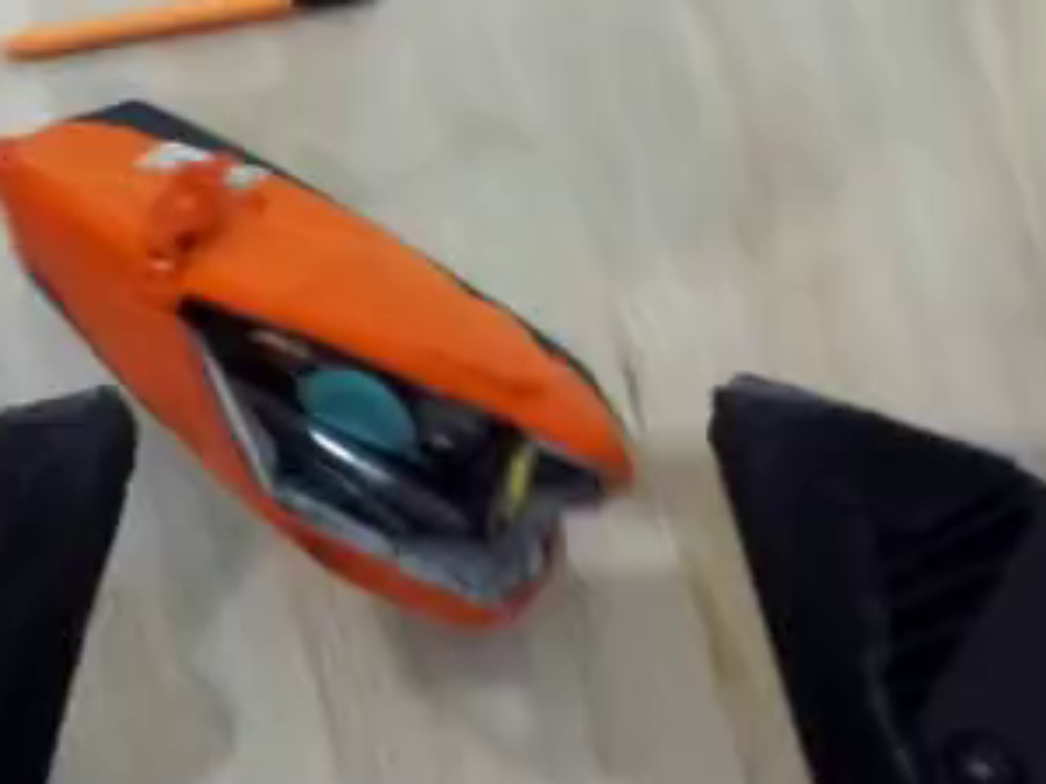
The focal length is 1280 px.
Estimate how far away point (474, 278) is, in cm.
44.9
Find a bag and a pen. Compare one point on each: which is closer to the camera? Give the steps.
Bag: at (225, 292), depth ~ 36.5 cm
Pen: at (173, 19), depth ~ 46.3 cm
Depths: 36.5 < 46.3
Closer to the camera: bag
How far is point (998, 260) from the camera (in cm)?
42.1
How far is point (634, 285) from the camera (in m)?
0.44
